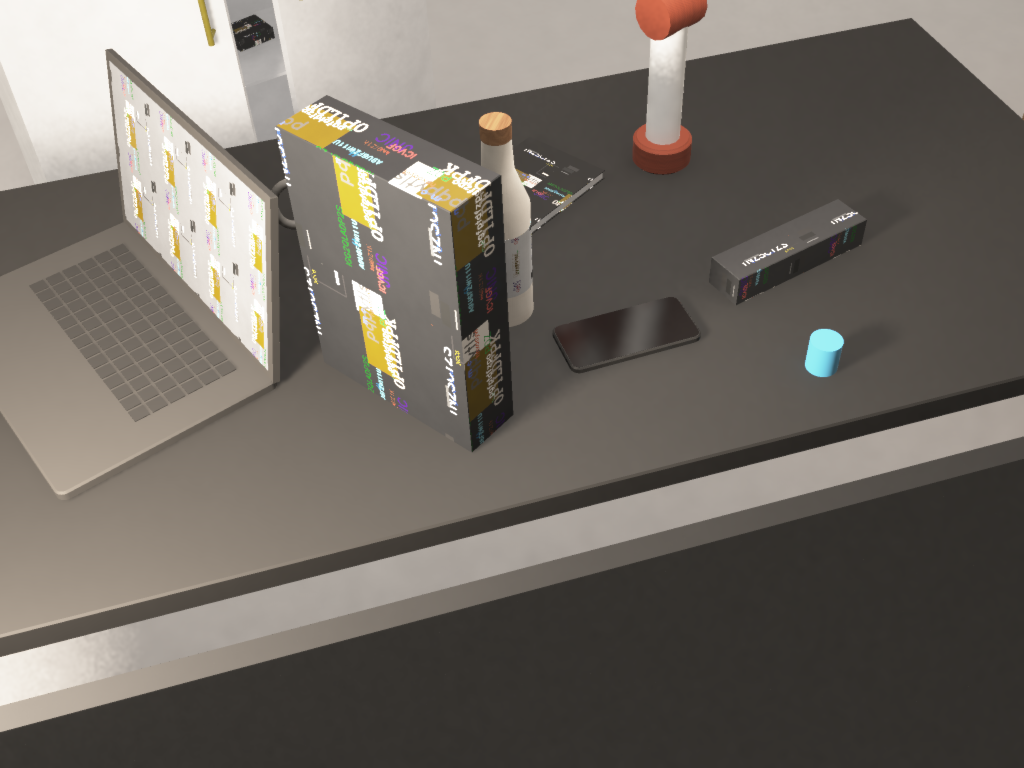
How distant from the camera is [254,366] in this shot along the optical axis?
46.44 inches

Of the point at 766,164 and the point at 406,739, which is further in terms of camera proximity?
the point at 766,164

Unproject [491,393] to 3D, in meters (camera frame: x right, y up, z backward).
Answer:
(-0.019, -0.009, -1.083)

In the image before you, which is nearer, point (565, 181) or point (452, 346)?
point (452, 346)

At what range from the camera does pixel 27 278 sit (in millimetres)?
1289

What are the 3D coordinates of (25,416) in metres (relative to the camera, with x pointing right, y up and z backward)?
(-0.473, -0.032, -1.142)

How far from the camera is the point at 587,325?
1210 millimetres

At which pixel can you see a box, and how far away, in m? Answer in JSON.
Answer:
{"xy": [403, 266], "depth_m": 0.992}

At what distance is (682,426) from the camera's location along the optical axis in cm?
111.9

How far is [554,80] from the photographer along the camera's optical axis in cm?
291.8

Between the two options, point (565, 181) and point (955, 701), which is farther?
point (565, 181)

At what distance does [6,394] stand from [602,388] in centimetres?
59.0

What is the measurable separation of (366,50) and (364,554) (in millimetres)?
1564

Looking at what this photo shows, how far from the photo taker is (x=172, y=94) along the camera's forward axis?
6.909 ft

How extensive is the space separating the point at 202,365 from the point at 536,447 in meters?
0.35

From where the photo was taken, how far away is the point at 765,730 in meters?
1.11

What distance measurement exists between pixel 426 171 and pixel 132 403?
412 millimetres

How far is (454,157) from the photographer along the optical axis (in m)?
0.95
